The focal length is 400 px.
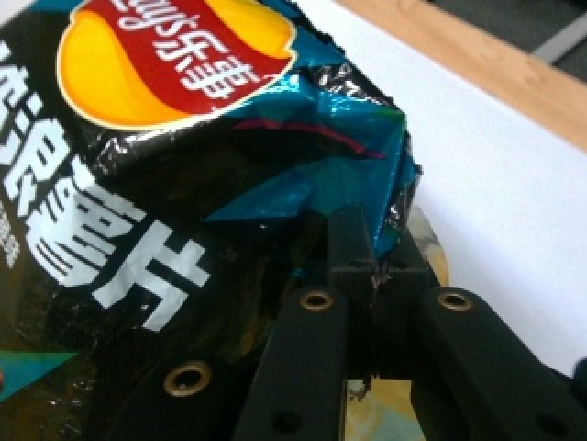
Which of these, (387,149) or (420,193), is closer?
(387,149)

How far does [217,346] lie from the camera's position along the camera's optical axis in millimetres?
89

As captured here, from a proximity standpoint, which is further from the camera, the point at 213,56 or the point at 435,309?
the point at 213,56

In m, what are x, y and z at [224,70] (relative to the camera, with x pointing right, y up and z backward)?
(-0.015, 0.034, -0.091)

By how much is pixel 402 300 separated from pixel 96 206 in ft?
0.213

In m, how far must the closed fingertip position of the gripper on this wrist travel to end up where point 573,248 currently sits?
0.153

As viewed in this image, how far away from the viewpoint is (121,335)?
93 millimetres

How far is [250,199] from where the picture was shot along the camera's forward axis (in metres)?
0.081

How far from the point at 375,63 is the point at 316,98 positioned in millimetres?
223

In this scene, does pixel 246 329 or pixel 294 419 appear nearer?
pixel 294 419

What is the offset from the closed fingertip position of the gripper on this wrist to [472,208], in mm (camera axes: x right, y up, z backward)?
(81, 13, -99)

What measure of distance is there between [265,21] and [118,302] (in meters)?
0.074

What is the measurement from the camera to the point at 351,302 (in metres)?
0.076

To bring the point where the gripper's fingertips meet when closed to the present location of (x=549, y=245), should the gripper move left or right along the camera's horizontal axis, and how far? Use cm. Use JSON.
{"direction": "right", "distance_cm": 11.6}

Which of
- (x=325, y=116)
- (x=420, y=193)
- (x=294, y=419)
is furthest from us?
(x=420, y=193)

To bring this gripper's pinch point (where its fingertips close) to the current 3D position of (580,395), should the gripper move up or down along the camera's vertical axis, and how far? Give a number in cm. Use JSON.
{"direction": "down", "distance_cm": 1.8}

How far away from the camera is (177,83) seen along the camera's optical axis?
0.089m

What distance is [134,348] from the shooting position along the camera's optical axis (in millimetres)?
88

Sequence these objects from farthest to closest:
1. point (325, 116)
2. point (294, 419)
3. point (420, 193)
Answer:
point (420, 193)
point (325, 116)
point (294, 419)

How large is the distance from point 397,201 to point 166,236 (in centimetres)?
5.3

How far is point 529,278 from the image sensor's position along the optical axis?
189mm

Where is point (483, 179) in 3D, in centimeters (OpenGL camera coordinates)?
(10.8, 2.4, -22.0)

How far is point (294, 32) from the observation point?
82 mm

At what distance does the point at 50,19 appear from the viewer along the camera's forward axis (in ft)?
0.332

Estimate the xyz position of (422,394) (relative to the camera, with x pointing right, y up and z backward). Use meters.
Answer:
(0.024, -0.032, -0.072)

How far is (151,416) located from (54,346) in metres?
0.052

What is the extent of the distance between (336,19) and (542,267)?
226 mm
